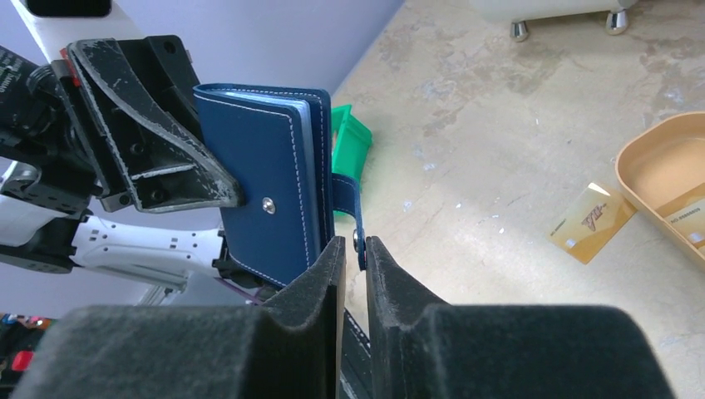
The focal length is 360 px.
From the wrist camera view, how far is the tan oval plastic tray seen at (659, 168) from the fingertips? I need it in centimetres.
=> 38.8 cm
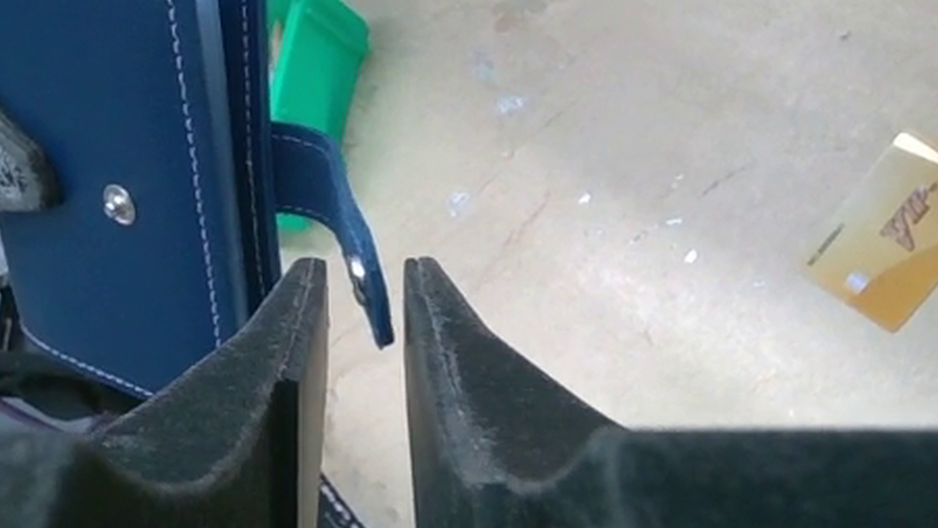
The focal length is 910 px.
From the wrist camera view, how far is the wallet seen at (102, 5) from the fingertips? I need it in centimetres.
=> 6.8 cm
